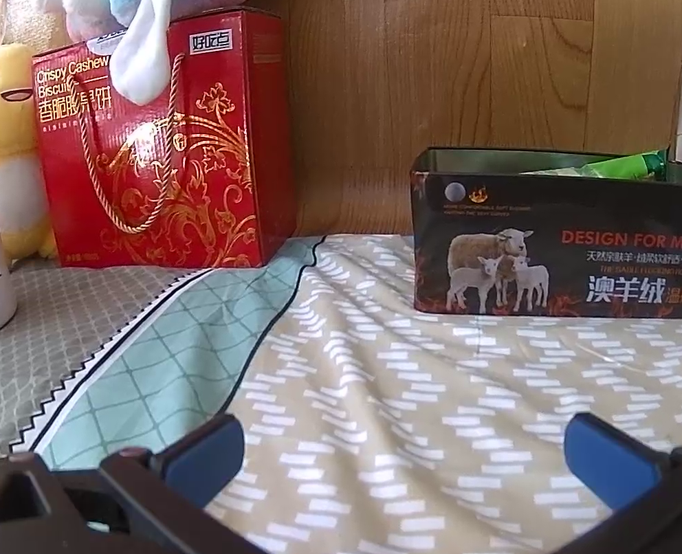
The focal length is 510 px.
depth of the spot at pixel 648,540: 2.2 inches.
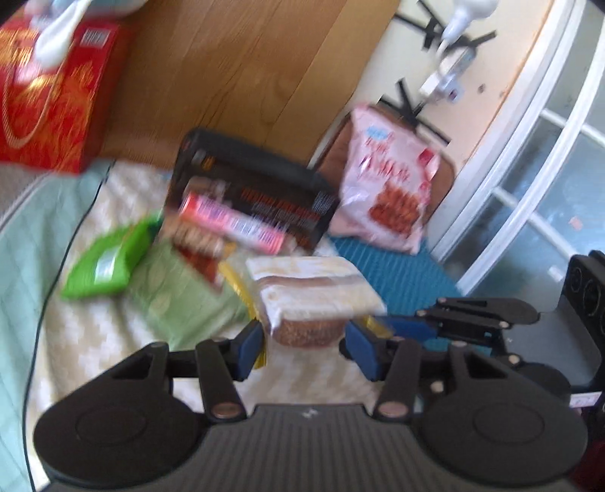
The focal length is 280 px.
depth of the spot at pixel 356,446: 1.9 inches.
